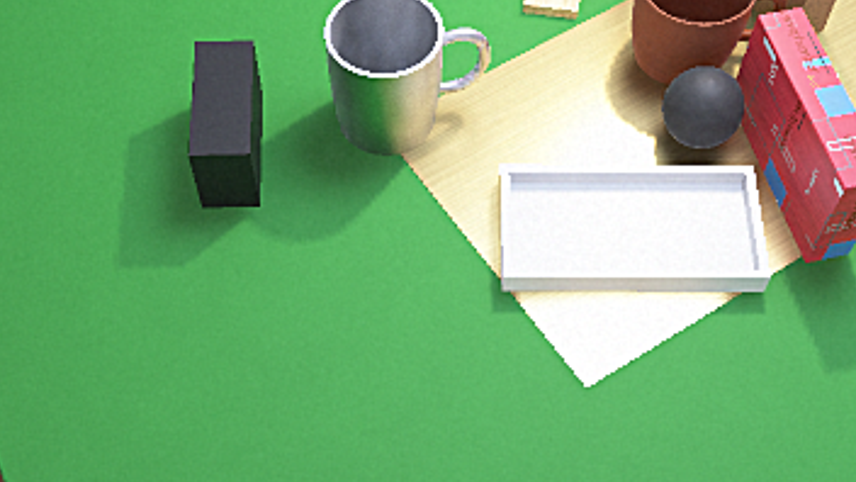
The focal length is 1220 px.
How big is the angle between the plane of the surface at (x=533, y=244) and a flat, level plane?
0 degrees.
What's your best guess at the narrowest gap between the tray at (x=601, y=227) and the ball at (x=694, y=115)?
0.7 inches.
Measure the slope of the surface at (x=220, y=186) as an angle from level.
90 degrees.
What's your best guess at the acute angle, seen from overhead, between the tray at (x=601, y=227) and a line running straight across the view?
0 degrees.
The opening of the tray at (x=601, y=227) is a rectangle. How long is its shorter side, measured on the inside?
3.7 inches.
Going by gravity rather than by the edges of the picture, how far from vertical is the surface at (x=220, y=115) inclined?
90 degrees.
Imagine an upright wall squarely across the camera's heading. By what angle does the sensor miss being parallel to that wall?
57 degrees.
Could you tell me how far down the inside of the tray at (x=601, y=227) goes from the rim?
0.6 inches.
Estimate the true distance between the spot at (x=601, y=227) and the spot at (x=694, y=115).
4.6 inches.
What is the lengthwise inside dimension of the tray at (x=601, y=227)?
7.6 inches.
